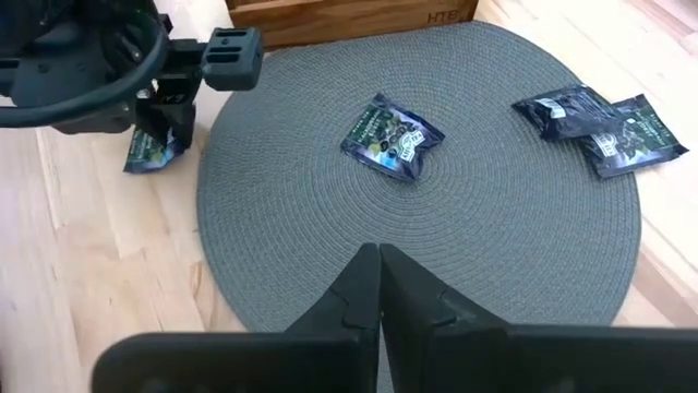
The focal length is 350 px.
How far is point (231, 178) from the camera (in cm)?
31.4
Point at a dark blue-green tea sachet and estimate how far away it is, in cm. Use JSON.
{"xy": [640, 145], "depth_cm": 29.2}
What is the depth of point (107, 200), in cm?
31.4
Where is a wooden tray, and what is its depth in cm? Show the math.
Pixel: (297, 22)
Opposite edges: (235, 24), (444, 24)
Span in pixels = 444 − 235 = 209 px
True span ≈ 21.3 cm
Distance from the camera = focal length × true span / span in pixels = 350 × 21.3 / 209 = 35.7 cm
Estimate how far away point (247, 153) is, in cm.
32.3
